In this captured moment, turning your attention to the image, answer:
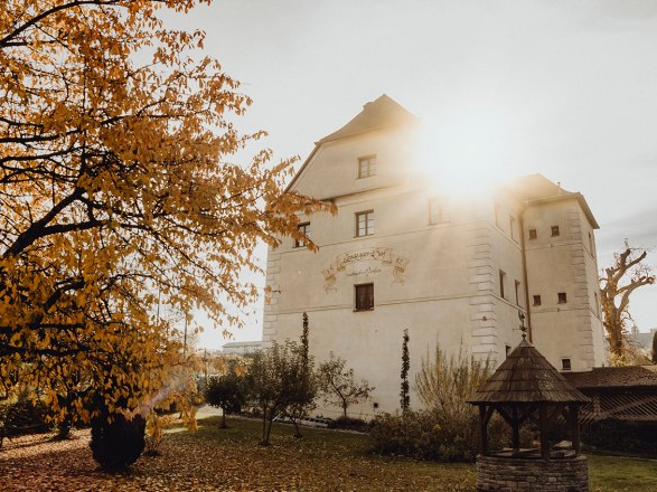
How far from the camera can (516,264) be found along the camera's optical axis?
2795cm

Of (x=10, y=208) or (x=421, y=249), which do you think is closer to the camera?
(x=10, y=208)

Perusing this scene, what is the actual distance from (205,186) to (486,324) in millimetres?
18381

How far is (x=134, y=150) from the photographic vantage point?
6349 mm

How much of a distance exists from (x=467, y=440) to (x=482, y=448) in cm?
580

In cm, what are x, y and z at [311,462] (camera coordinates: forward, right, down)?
(1570, -50, 645)

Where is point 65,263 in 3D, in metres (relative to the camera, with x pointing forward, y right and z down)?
(5.97, -3.02, 0.20)

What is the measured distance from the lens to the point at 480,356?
22.2 metres

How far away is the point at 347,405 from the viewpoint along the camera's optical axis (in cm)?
2403

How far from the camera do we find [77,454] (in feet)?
52.0

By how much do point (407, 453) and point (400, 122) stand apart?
15419mm

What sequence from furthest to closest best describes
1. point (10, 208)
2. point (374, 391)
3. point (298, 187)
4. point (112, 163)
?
point (298, 187)
point (374, 391)
point (10, 208)
point (112, 163)

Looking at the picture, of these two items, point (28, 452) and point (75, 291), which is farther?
point (28, 452)

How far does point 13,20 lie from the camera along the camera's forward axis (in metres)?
6.92

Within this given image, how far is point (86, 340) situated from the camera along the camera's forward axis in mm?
6772

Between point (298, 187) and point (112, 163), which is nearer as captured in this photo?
point (112, 163)

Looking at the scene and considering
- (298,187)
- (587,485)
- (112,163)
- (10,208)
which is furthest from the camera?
(298,187)

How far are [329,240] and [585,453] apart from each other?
14.3 m

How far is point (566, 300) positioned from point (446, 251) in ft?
27.3

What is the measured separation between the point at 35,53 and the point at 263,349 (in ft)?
65.7

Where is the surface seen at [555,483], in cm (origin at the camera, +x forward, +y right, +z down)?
(1083, 460, 482)

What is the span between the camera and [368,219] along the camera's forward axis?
2643 cm

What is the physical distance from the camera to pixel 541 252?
29.0 m
